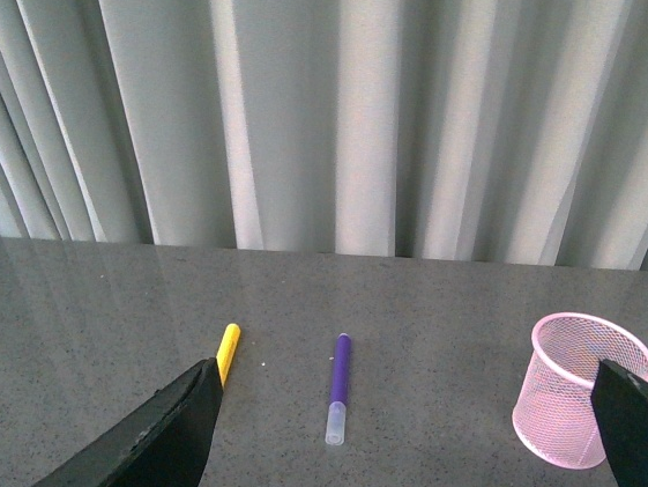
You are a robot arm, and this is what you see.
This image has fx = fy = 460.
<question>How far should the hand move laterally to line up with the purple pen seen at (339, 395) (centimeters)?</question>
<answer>Approximately 2.8 cm left.</answer>
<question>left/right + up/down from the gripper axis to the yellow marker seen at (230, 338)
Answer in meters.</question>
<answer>You'd move 0.143 m left and 0.220 m down.</answer>
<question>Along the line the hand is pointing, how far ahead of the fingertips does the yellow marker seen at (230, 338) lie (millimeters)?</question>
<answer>307 mm more.</answer>
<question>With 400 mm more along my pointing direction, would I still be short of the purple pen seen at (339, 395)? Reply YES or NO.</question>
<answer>NO</answer>
